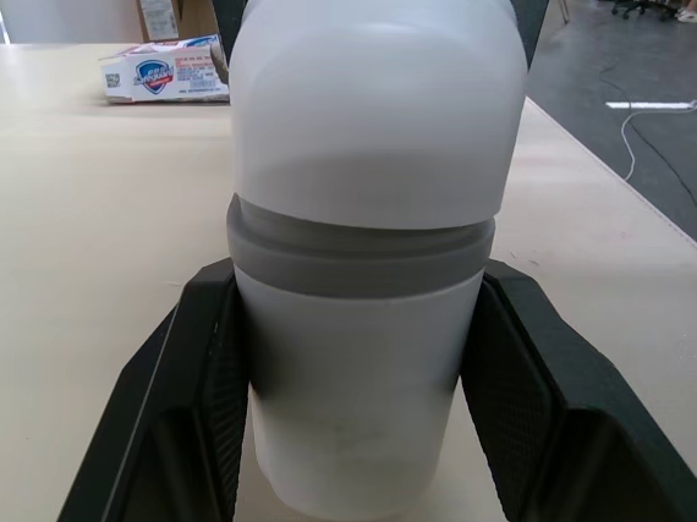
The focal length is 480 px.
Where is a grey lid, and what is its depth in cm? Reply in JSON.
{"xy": [294, 254], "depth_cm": 6.6}
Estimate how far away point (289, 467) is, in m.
0.089
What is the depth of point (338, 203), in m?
0.062
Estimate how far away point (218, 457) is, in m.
0.065
